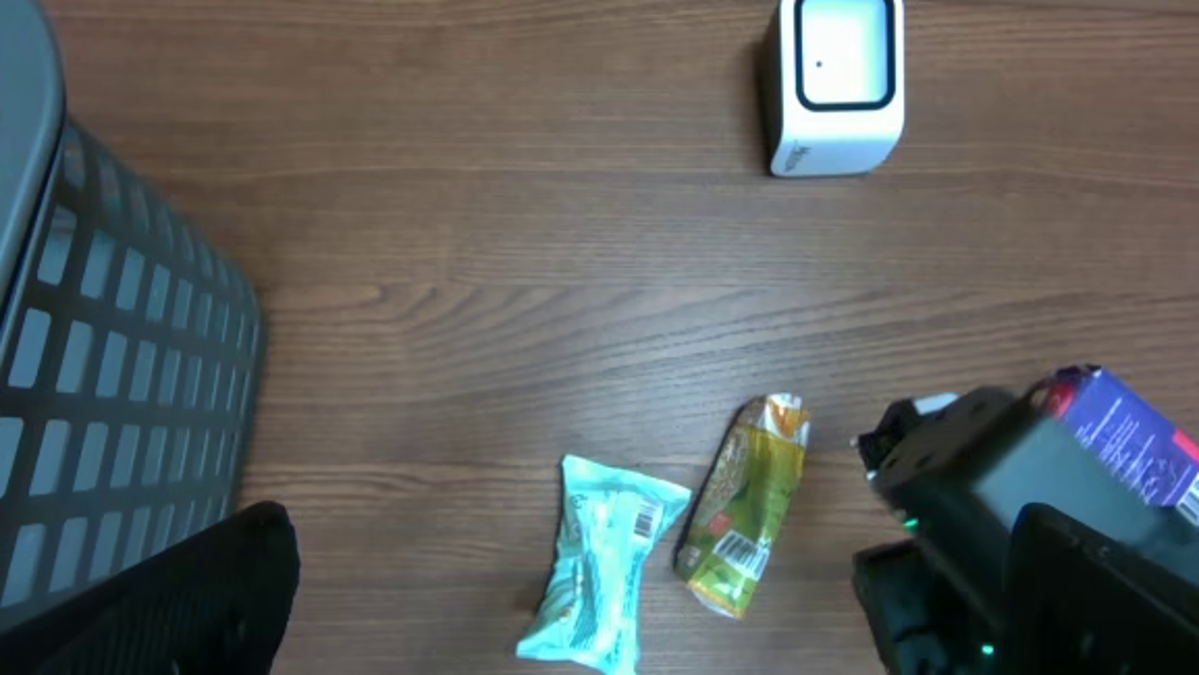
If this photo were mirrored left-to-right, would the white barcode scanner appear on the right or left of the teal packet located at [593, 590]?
left
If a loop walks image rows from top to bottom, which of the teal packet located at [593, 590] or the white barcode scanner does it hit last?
the teal packet
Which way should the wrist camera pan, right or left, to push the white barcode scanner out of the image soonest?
left
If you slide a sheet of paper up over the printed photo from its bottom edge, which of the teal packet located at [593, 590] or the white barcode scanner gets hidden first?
the teal packet
